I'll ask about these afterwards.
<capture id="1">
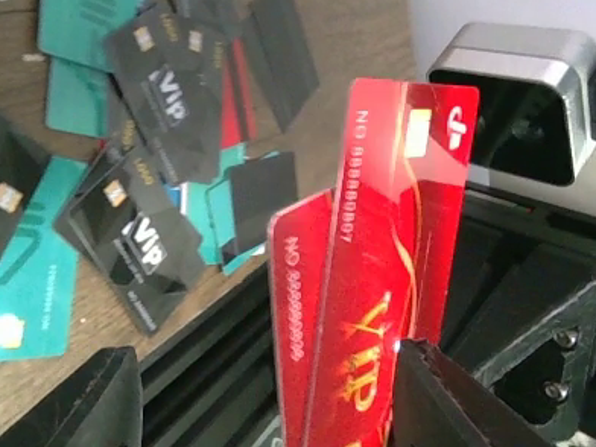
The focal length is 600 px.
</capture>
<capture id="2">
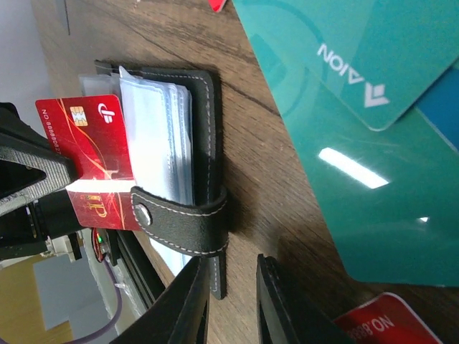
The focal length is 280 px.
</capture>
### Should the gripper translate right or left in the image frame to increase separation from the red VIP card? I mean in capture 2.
Right.

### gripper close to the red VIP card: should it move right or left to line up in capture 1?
Right.

